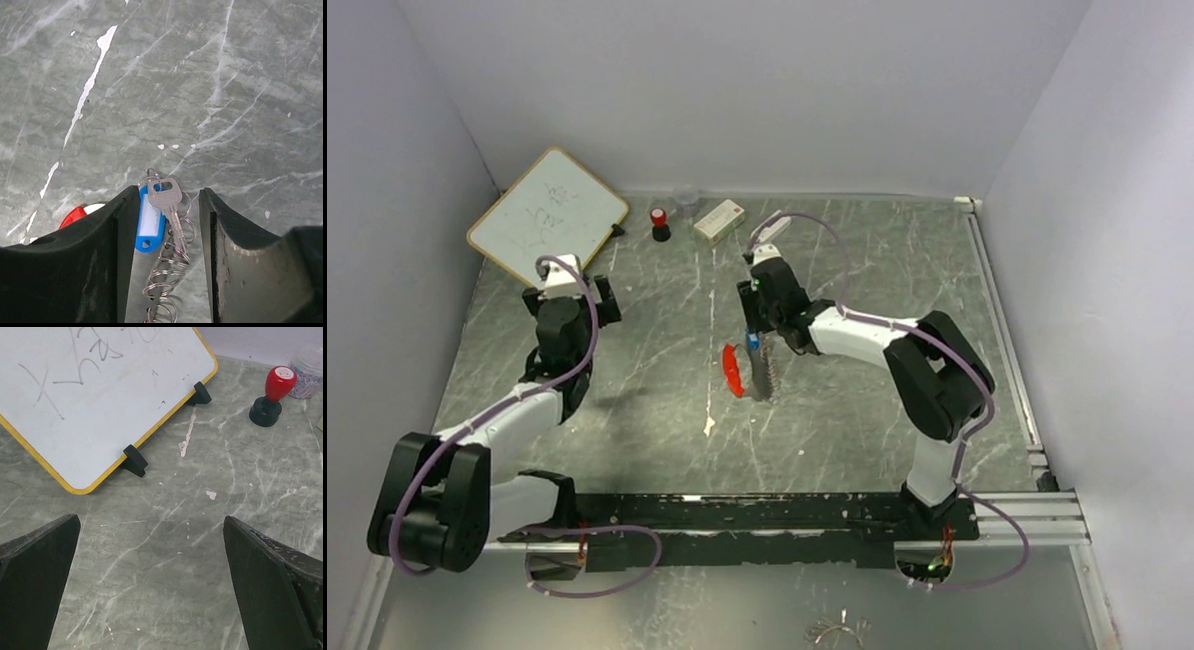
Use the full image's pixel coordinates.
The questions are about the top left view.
Query: How much distance separates the camera from the point at (x=146, y=310)?
Result: 7.9 inches, roughly.
Query: If I drew a straight line from the table located at (x=262, y=101) to the keys located at (x=162, y=193), how long would it be?
Result: About 3.9 inches.
Query: what is distance of the point at (x=40, y=81) to the camera
Result: Maybe 8.2 inches.
Query: Give the depth of the keys located at (x=162, y=193) relative to the camera.
Result: The depth is 7.5 inches.
Query: What's the camera's distance to the table located at (x=262, y=101)?
Result: Depth: 7.5 inches.
